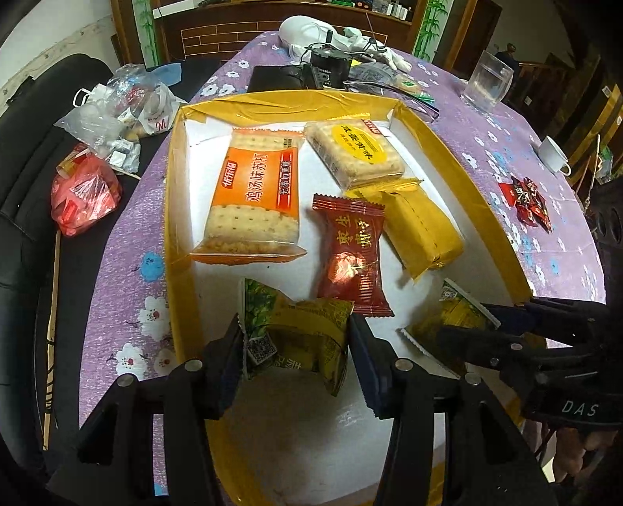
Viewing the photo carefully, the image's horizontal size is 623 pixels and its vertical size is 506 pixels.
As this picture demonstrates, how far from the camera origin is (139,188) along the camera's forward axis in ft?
0.551

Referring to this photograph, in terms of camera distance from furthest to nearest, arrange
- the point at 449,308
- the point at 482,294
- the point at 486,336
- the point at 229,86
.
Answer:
the point at 229,86, the point at 482,294, the point at 449,308, the point at 486,336

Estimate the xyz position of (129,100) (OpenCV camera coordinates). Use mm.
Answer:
(-654, -568, 566)

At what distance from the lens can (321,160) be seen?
20.2 cm

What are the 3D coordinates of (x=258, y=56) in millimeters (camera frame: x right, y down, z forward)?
(-83, -329, 301)

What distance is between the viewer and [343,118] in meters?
0.221

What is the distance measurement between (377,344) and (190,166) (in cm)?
18.9

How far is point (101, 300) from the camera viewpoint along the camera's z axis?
122mm

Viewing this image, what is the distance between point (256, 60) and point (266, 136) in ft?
0.809

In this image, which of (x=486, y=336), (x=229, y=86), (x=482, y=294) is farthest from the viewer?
(x=229, y=86)

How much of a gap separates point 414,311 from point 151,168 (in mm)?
254

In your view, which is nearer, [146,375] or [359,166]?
[146,375]

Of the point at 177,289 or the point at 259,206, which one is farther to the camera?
the point at 259,206

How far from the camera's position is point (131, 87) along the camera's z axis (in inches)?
21.79

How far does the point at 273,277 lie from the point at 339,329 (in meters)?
0.061

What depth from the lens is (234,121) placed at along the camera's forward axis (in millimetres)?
188

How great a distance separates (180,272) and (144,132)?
0.845m

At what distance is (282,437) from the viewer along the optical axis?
108 millimetres

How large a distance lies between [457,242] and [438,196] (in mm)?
78

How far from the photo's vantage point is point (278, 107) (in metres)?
0.194

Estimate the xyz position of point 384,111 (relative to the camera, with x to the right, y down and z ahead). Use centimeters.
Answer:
(8.4, -15.8, 23.1)

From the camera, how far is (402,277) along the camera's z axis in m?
0.164

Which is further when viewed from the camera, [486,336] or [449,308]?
[449,308]
